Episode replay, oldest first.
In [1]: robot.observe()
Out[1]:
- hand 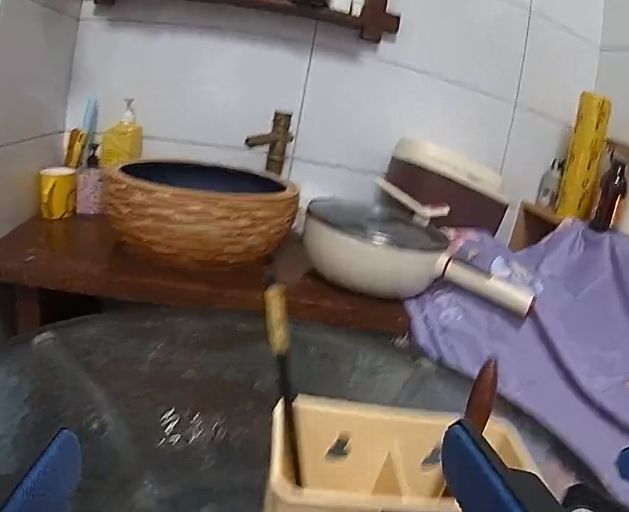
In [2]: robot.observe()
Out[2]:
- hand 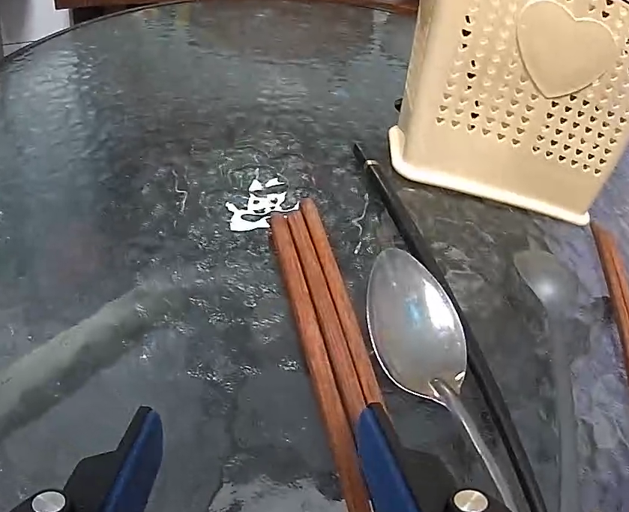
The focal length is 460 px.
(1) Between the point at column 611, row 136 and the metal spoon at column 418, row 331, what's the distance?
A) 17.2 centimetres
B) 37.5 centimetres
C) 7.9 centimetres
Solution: A)
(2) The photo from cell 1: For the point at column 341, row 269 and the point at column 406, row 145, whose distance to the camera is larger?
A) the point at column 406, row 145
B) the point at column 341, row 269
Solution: A)
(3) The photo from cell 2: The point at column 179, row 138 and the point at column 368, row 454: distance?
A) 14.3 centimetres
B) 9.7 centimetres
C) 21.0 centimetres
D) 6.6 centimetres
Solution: C)
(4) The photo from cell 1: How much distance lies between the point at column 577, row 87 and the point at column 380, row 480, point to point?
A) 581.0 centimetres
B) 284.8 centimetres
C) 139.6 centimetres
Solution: C)
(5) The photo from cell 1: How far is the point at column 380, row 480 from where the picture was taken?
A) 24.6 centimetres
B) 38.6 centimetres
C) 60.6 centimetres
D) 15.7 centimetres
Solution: A)
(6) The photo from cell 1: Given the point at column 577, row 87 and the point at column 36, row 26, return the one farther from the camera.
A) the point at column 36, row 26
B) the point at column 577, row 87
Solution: B)
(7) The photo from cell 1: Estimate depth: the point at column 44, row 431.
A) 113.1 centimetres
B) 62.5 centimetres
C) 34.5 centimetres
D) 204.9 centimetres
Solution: C)
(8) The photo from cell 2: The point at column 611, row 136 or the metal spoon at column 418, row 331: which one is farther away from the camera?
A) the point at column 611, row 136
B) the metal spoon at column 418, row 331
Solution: A)
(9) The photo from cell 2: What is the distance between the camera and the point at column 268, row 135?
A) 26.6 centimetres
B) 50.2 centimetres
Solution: A)
